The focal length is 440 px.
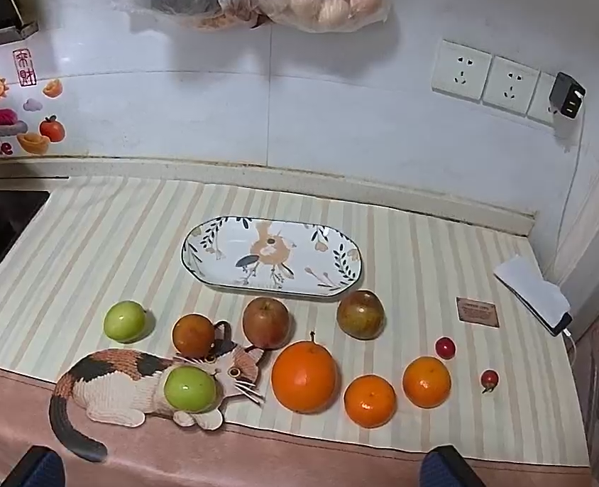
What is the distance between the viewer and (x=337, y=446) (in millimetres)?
467

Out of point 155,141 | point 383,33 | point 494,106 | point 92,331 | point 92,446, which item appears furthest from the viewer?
point 155,141

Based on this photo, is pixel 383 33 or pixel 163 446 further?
pixel 383 33

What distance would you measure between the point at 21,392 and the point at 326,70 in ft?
2.171

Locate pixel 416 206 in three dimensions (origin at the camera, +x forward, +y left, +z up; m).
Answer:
(0.819, -0.226, 0.075)

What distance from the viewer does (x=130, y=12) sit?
0.611 meters

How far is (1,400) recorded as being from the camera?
1.472 feet

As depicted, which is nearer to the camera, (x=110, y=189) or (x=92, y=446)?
(x=92, y=446)

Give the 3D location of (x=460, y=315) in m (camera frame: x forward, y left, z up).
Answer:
(0.644, -0.254, -0.104)

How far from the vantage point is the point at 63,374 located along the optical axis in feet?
1.621

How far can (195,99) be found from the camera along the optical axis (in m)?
0.723

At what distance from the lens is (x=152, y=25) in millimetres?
628

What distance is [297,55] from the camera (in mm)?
659

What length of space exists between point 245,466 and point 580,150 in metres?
0.774

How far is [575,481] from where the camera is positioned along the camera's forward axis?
0.447 m

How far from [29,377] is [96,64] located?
54.1cm

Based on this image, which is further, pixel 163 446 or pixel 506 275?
pixel 506 275

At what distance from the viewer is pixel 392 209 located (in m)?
0.823

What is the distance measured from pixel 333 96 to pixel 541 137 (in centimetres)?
37.9

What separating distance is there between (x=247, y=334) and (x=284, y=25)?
438 millimetres

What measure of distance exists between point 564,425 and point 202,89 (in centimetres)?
78.3

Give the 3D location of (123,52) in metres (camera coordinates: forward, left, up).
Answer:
(0.660, 0.285, 0.344)

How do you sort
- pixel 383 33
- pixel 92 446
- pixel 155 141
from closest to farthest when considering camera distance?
pixel 92 446, pixel 383 33, pixel 155 141
